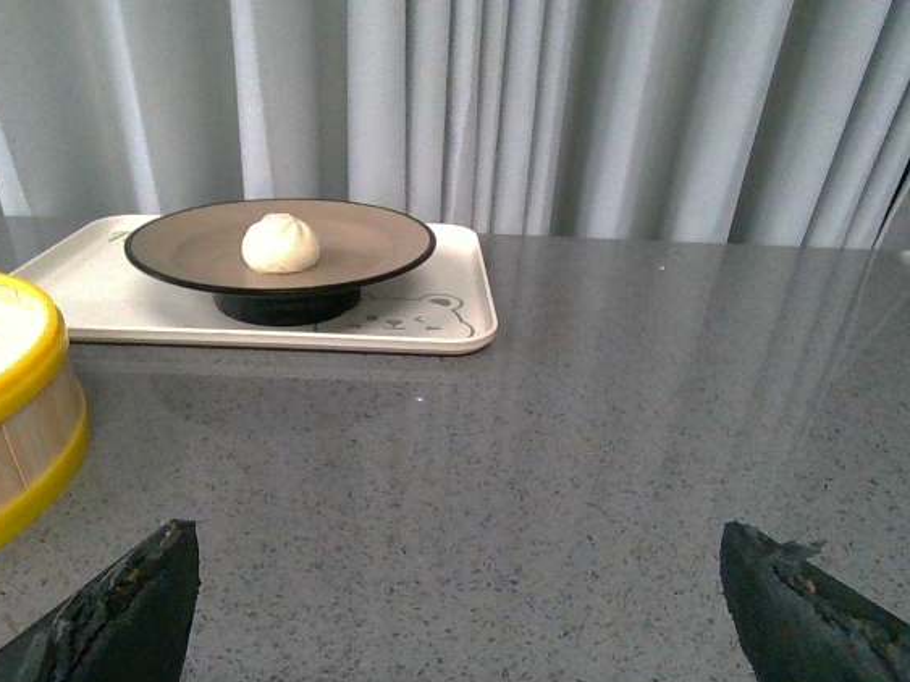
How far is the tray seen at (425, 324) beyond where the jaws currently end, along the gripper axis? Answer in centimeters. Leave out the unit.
35.4
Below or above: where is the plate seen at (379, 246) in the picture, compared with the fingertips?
above
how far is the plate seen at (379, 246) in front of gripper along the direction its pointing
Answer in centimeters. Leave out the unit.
43.3
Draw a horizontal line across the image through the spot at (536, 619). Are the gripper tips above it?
yes
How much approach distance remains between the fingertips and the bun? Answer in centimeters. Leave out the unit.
38.2
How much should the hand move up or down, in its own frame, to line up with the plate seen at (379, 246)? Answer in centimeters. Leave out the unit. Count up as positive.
-8.6
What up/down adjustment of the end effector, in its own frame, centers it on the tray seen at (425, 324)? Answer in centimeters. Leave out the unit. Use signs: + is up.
-11.9
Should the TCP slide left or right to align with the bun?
left
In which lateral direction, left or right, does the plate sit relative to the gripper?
left
